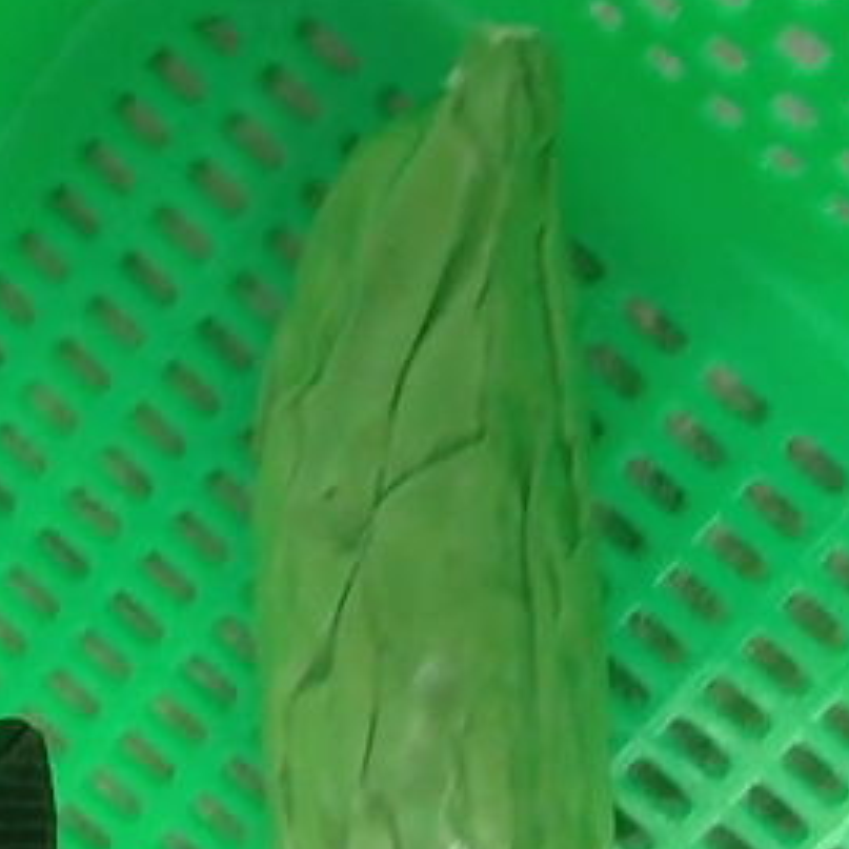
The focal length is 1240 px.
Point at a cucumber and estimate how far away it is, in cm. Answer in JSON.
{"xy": [427, 594], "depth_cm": 10.7}
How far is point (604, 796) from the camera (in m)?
0.121
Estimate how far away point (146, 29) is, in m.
0.137
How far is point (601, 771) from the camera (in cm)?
12.0
